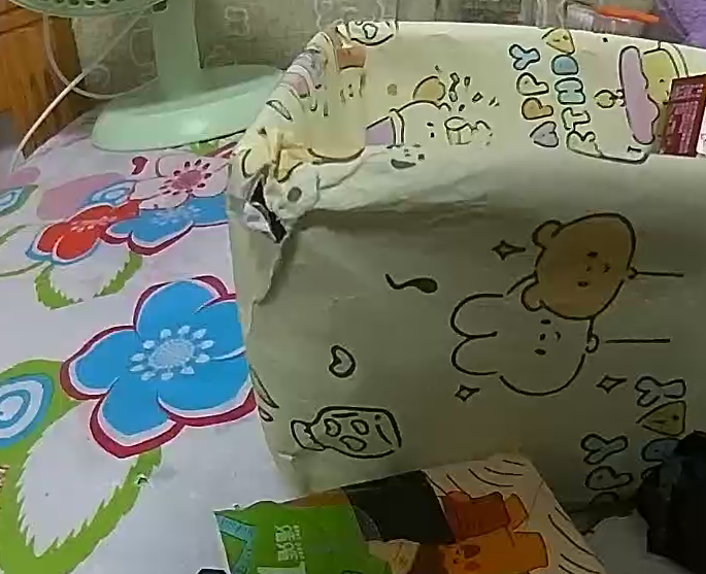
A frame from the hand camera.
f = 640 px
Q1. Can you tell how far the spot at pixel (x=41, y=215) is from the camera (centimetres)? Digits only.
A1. 35.6

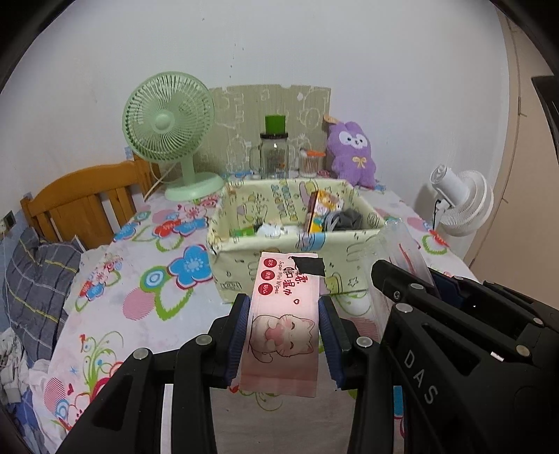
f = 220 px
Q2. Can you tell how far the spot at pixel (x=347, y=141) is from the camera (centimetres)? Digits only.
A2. 53.5

